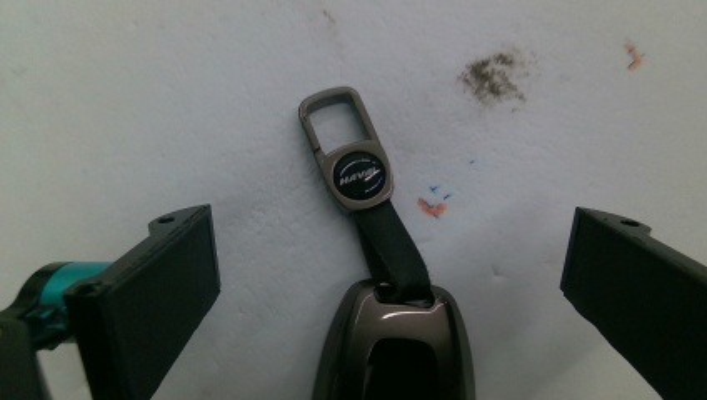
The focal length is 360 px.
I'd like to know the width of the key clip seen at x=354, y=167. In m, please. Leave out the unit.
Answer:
0.021
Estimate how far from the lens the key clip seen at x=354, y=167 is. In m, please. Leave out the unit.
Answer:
0.111
